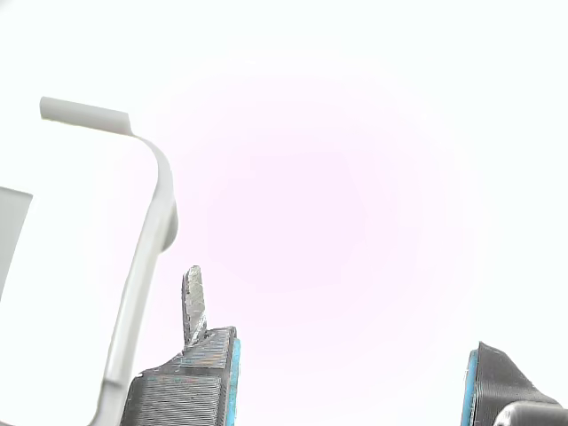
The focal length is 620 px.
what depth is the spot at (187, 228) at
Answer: 343 millimeters.
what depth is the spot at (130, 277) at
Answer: 260 millimeters.
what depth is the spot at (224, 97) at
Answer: 378 millimeters.
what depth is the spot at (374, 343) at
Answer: 326 millimeters.
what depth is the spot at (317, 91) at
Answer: 386 millimeters.
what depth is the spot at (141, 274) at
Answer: 259 millimeters.
